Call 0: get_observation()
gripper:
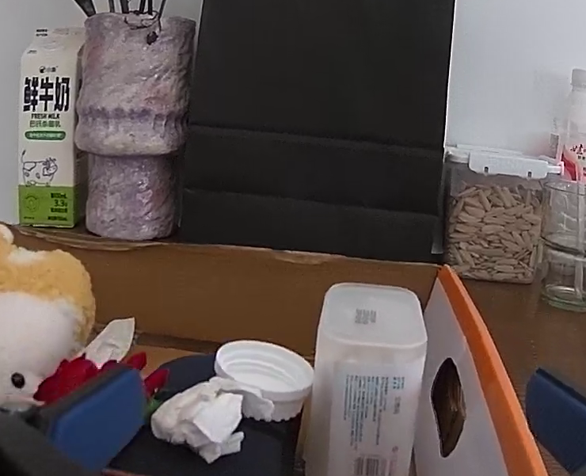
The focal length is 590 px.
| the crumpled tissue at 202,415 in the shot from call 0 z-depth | 7 inches |
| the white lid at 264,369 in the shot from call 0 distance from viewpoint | 9 inches |
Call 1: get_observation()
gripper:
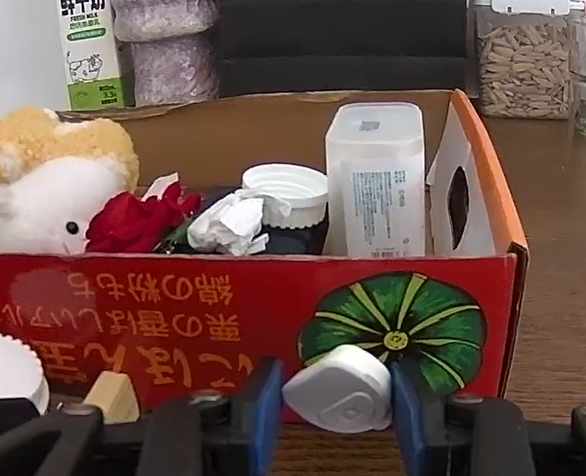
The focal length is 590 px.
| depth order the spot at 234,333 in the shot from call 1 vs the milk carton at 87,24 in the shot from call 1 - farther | the milk carton at 87,24 in the shot from call 1 |
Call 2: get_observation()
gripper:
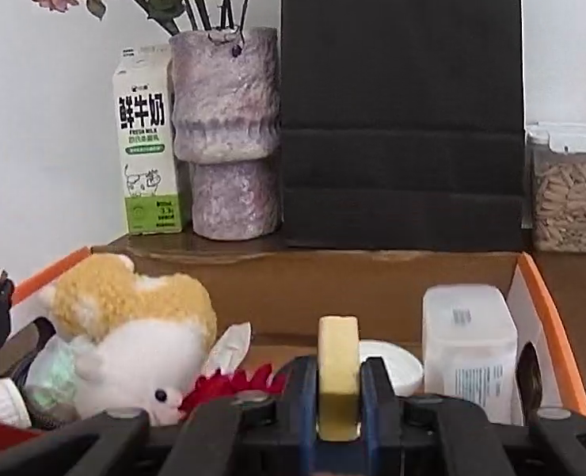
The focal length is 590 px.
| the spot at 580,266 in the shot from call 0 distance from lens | 19 inches |
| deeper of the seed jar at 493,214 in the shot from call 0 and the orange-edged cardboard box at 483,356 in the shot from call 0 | the seed jar |
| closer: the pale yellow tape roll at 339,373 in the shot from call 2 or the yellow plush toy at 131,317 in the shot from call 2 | the pale yellow tape roll |
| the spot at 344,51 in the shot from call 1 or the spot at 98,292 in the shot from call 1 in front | the spot at 98,292 in the shot from call 1 |
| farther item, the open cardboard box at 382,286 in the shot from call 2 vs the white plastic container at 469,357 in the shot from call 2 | the open cardboard box |
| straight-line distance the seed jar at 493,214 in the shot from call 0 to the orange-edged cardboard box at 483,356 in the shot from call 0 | 13 inches |
